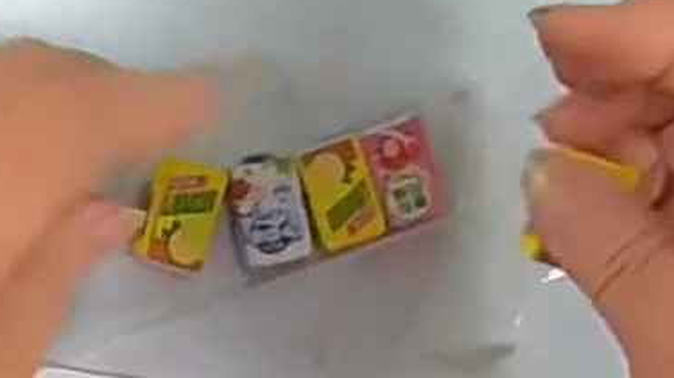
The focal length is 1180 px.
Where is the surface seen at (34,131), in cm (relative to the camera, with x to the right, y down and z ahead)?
(-5.4, -1.0, 20.8)

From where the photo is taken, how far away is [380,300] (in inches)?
11.98

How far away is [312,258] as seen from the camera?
29.1 centimetres

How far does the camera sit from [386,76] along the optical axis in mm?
309

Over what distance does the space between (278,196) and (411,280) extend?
46mm

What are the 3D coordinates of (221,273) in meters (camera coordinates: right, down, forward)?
(-0.028, 0.021, 0.288)

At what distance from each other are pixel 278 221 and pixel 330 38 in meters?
0.053

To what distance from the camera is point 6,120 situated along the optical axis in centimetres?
20.6

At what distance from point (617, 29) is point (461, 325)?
111 mm

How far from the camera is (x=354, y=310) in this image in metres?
0.302

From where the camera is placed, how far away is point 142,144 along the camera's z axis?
0.226m

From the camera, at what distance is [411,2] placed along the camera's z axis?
311mm

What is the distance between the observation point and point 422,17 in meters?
0.311

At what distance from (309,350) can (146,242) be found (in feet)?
0.172

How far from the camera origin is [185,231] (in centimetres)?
27.8

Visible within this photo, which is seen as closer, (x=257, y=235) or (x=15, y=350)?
(x=15, y=350)

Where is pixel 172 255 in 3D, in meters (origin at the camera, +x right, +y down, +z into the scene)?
(-0.039, 0.016, 0.277)

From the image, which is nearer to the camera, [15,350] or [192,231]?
[15,350]

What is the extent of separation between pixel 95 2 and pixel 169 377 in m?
0.093

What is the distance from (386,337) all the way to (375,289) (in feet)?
0.042
